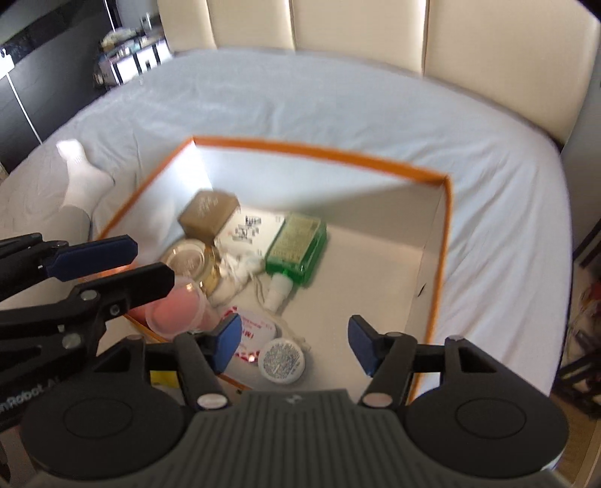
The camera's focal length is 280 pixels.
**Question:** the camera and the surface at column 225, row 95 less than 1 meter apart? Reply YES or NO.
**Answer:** YES

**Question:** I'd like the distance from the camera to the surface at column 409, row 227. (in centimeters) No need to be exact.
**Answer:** The surface at column 409, row 227 sits about 28 centimeters away.

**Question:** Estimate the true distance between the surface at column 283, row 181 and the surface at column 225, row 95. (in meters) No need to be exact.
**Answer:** About 0.51 meters.

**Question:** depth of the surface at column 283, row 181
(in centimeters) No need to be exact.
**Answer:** The depth is 31 centimeters.

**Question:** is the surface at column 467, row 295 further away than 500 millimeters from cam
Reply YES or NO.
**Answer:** NO

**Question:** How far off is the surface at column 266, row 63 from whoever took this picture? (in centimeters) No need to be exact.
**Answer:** 78 centimeters, roughly.

